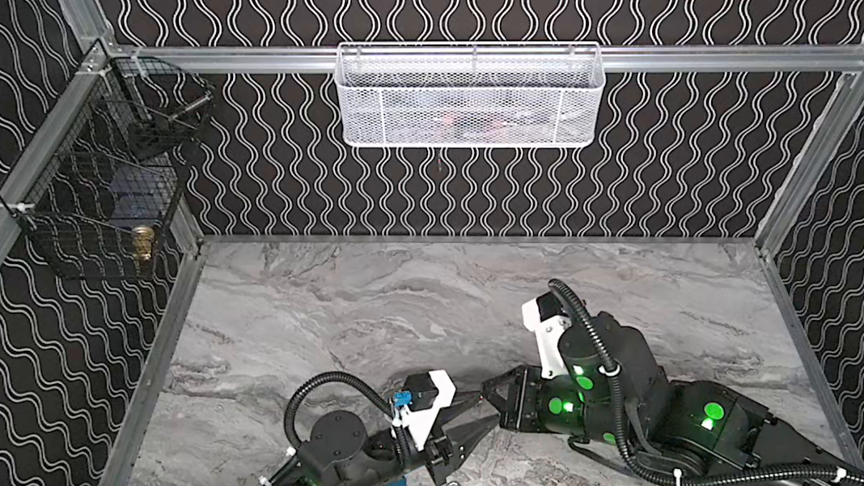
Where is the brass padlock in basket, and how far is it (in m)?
(142, 233), 0.824 m
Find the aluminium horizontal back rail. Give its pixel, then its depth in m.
(116, 57), 0.922 m
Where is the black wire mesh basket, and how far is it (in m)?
(102, 184), 0.956 m
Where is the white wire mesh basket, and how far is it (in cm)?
(520, 101), 96.2 cm
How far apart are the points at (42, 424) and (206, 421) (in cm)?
22.6
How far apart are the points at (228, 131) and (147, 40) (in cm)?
18.7
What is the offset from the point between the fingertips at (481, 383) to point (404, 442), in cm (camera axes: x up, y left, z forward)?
-6.5, 8.7, -1.0
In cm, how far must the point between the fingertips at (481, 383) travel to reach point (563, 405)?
13.5
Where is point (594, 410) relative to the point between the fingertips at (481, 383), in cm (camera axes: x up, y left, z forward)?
-0.1, -8.8, -16.6
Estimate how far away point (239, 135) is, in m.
1.080
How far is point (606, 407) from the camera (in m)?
0.514
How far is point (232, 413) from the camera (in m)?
0.981
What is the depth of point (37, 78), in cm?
81.5
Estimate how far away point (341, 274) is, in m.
1.170
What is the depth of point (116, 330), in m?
1.002
